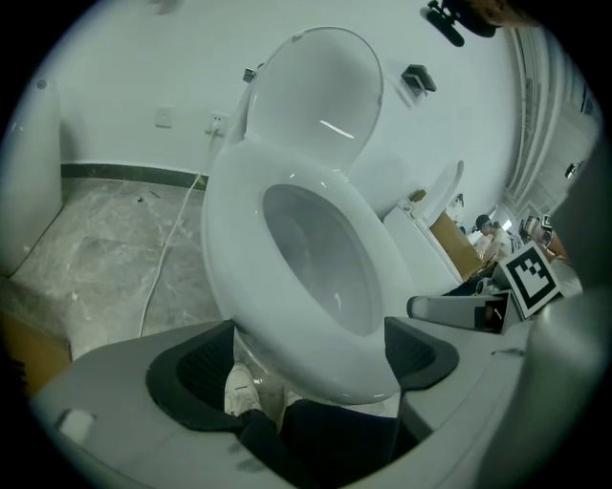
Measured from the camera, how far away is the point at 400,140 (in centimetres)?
67.9

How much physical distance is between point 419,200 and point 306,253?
48.32 inches

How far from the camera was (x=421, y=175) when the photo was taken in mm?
922

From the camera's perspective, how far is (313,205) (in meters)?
0.355

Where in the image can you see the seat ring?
(230,249)

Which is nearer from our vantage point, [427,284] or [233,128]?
[233,128]

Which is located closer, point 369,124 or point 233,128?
point 233,128

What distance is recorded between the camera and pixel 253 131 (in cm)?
26.6

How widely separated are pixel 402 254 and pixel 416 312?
885mm

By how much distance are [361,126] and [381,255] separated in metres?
0.380

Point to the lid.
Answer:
(316, 96)

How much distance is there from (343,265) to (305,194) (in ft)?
0.610

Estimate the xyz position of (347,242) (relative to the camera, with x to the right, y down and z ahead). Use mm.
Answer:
(86, -7, 320)

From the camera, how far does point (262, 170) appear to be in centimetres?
22.6

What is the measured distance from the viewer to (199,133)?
1.408 feet

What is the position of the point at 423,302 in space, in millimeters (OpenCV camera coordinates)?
(98, 49, 101)

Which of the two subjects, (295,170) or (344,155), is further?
(344,155)

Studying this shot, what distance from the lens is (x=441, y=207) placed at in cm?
84.8

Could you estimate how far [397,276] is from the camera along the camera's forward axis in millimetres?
234
